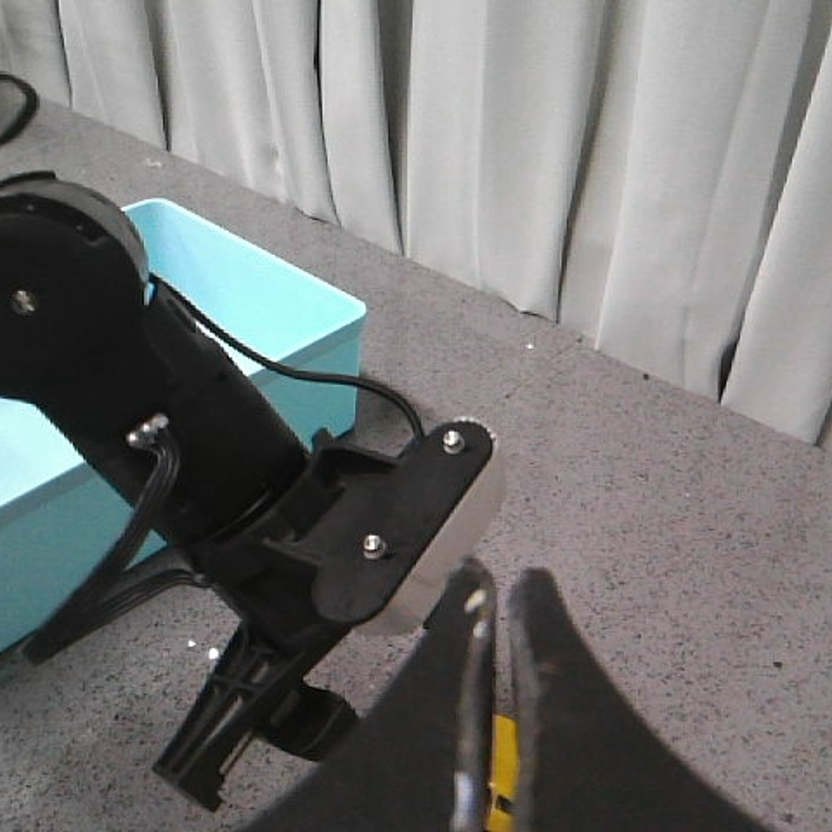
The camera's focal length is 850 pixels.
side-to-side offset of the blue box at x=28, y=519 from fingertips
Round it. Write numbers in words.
left nine inches
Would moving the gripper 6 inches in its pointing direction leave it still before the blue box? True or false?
true
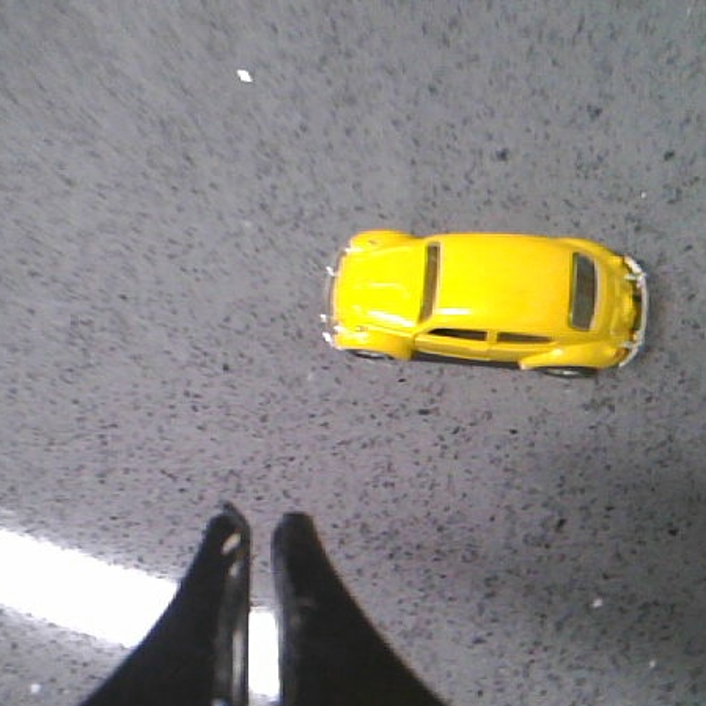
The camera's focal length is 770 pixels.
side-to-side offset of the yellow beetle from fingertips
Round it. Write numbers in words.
right four inches
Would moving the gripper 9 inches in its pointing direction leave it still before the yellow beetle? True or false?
false
